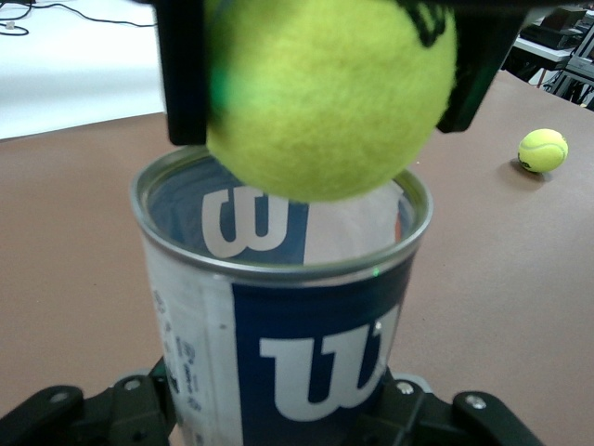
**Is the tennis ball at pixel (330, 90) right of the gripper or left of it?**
Going by the photo, right.

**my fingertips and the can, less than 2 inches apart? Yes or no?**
no

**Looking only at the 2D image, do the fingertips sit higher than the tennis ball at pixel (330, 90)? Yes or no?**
No.

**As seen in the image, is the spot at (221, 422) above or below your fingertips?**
The spot at (221, 422) appears below the fingertips in the image.

